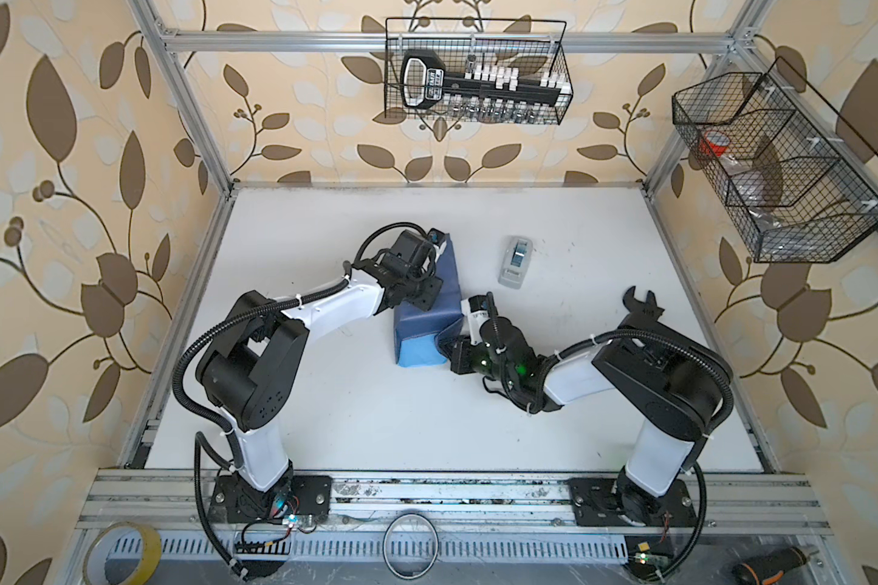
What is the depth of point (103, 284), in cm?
79.7
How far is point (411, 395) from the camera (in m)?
0.917
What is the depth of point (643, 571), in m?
0.704
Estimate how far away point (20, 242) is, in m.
0.630
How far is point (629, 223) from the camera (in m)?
1.160
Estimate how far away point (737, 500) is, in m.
0.765
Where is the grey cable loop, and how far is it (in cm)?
(384, 539), 72.0 cm
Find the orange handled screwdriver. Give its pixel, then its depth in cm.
(756, 571), 66.6 cm
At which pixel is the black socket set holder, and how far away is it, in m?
(483, 90), 0.846 m
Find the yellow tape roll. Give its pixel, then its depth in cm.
(121, 557), 71.3 cm
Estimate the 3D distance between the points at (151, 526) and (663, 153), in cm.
136.1
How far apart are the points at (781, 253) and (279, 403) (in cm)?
74.2
